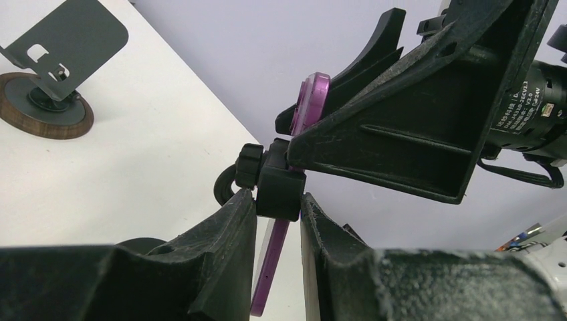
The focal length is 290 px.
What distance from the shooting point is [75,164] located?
304mm

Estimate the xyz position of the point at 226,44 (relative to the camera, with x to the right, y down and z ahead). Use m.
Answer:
(-0.139, -0.272, 0.658)

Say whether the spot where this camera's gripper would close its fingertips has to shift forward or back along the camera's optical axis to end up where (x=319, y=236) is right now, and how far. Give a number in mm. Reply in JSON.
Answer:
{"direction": "back", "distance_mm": 64}

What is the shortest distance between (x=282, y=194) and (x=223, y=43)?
2.006ft

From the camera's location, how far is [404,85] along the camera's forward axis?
0.12 m

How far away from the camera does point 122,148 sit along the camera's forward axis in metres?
0.37

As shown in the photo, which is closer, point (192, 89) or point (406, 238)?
point (192, 89)

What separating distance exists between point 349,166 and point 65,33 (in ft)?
1.03

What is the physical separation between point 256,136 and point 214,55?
212mm

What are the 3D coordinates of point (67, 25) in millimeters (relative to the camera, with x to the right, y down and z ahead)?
(-215, -135, 280)

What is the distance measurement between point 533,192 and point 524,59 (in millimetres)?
667

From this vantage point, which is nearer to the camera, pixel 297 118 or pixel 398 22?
pixel 297 118

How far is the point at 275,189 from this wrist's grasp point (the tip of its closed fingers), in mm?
11

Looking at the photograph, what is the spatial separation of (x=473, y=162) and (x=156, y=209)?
0.33 meters

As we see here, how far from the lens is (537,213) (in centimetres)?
62.4

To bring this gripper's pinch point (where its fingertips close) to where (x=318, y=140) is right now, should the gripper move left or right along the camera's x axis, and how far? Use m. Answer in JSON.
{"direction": "right", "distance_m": 0.019}

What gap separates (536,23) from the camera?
0.371 ft

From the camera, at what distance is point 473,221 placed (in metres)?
0.65

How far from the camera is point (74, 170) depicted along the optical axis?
0.30m

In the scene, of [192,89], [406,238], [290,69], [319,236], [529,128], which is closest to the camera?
[319,236]

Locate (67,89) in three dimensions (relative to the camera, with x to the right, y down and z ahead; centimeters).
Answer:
(-21.5, -7.2, 28.0)

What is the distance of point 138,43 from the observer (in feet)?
1.83

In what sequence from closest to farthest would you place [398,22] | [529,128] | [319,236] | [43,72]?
1. [319,236]
2. [529,128]
3. [398,22]
4. [43,72]

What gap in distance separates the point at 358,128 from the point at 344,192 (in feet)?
1.91

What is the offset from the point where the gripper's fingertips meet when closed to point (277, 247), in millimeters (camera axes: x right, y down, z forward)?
(0, 27, 3)

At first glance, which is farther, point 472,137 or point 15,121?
point 15,121

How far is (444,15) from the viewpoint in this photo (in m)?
0.17
